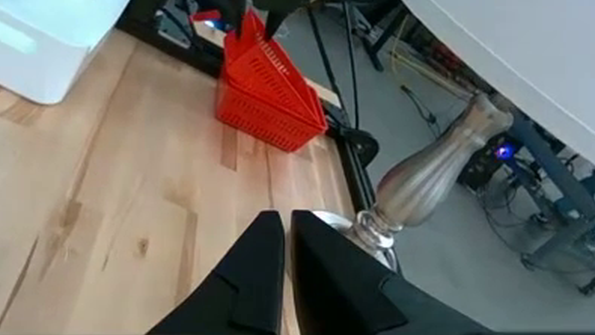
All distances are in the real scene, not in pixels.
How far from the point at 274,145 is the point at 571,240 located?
3.06 m

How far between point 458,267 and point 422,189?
7.992 feet

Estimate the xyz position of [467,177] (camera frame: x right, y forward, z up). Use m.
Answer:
(1.227, 3.723, -0.068)

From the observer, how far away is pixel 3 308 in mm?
312

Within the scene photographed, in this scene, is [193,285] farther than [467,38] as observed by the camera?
Yes

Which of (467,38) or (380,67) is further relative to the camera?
(380,67)

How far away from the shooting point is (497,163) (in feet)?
12.00

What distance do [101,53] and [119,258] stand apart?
0.31 metres

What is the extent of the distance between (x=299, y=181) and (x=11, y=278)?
38.6 centimetres

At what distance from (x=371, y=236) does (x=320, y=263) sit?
43.1 centimetres

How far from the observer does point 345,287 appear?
0.236 feet

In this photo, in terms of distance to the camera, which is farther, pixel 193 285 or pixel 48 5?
pixel 48 5

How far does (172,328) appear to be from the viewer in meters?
0.06

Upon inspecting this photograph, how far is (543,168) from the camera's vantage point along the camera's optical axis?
3.41 meters

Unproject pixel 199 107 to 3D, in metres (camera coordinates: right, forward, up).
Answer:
(-0.130, 0.640, 0.079)

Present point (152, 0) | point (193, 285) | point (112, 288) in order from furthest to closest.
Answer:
point (152, 0), point (193, 285), point (112, 288)

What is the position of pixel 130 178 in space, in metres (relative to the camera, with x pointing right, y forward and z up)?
(-0.164, 0.468, -0.011)

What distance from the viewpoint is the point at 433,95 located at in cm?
473.0

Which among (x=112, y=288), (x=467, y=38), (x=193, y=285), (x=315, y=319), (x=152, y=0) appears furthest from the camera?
(x=152, y=0)

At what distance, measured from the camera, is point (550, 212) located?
3446 millimetres

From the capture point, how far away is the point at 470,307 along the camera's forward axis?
250.2cm

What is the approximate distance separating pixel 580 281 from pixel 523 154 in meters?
0.93

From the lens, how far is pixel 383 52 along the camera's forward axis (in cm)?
488.9
